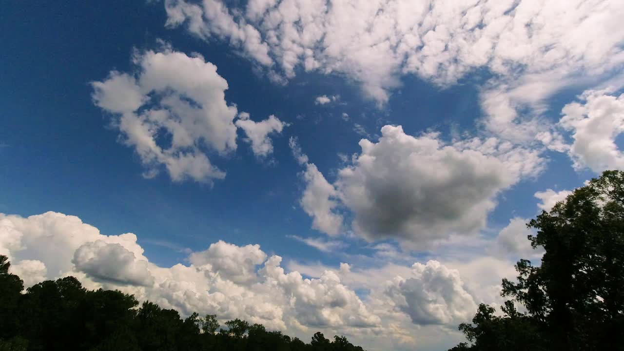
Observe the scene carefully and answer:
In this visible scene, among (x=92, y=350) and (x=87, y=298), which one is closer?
(x=92, y=350)

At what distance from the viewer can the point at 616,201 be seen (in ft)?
110

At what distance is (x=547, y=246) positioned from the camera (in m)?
39.8

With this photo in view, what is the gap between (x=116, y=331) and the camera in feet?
157

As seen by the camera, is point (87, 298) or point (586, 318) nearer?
point (586, 318)

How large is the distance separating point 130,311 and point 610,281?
250ft

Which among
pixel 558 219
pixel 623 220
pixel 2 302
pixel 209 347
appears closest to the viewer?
pixel 623 220

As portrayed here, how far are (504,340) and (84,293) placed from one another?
289 feet

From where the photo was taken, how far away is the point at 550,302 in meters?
40.5

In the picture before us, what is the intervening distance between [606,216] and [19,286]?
327 feet

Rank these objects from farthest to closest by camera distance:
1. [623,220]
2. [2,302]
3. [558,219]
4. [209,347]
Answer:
[209,347]
[2,302]
[558,219]
[623,220]

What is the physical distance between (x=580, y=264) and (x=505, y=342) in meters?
17.6

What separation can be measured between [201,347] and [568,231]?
66.3 m

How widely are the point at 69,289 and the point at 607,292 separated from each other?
99674 mm

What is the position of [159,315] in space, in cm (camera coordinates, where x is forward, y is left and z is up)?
(6009, 3071, -2817)

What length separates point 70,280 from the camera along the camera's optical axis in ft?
249

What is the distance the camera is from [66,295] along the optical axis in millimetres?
70250

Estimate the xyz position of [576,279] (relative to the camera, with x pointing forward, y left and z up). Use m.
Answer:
(36.53, -32.31, -12.72)

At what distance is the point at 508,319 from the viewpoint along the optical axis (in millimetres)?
46312

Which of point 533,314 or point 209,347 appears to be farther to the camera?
point 209,347

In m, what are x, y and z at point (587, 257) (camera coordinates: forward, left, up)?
(34.34, -31.66, -9.38)

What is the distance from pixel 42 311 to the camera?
61.2 metres

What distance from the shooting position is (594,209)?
114 feet
